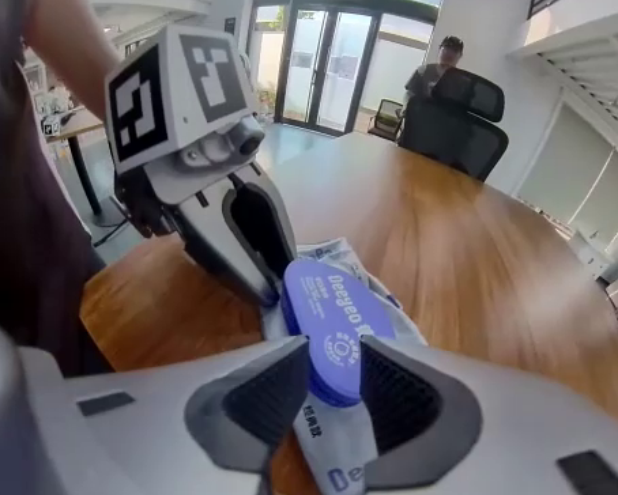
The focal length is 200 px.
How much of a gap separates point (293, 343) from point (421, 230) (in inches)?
11.96

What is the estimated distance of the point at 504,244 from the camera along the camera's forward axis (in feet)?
1.103

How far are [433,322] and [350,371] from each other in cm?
12.9

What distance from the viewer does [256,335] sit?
0.166m

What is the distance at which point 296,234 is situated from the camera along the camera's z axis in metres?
0.265

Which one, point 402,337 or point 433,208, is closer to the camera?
point 402,337

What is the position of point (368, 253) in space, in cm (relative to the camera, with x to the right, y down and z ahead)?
(7.6, 0.8, 25.7)

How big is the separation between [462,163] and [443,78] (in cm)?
41.7

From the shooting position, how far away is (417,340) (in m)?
0.140

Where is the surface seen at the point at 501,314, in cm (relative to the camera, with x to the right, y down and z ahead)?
(25.4, 9.5, 20.2)

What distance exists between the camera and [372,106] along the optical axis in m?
3.291

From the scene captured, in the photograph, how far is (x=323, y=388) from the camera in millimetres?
113

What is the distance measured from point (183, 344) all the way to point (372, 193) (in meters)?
0.382

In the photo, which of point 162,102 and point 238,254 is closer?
point 162,102

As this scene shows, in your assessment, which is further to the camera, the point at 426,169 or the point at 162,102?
the point at 426,169

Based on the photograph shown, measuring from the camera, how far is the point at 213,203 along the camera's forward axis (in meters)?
0.139

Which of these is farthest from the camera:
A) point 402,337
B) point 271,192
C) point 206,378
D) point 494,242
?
point 494,242

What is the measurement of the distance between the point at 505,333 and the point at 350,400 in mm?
231

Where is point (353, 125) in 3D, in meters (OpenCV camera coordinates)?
(0.850, -2.426, 3.635)

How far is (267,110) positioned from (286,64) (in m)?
1.086

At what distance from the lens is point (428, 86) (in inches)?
27.16

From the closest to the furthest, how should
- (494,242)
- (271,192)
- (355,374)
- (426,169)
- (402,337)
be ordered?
(355,374)
(402,337)
(271,192)
(494,242)
(426,169)

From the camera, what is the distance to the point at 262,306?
0.544 feet
